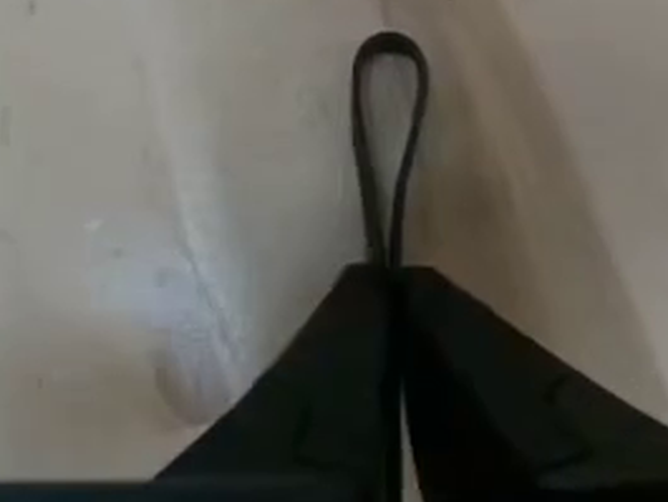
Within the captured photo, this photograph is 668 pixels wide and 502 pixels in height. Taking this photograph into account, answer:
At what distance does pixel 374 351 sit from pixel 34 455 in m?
0.049

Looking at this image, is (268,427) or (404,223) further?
(404,223)

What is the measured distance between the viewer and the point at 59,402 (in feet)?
0.339

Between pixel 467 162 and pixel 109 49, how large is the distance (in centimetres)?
4.8

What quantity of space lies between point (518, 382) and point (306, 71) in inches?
1.92

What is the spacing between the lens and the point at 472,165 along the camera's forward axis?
0.340 ft

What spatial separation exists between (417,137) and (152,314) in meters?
0.040

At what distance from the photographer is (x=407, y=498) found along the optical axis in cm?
10.1

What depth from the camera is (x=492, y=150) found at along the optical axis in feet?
0.340

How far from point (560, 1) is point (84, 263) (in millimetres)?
70

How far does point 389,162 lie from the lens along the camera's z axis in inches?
4.07

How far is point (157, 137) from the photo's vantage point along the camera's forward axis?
0.103 metres

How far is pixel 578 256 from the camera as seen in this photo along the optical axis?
0.104m

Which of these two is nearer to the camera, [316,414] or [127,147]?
[316,414]

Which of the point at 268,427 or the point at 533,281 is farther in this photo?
the point at 533,281

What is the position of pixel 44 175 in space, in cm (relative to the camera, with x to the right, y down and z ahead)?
(-3.7, -1.0, 10.3)

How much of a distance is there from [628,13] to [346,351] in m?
0.059

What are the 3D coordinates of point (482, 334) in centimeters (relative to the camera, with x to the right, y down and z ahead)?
(1.5, 0.8, 8.6)

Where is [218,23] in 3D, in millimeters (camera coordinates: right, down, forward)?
(-15, -29, 103)

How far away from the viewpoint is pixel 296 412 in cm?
6.9

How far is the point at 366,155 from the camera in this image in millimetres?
102
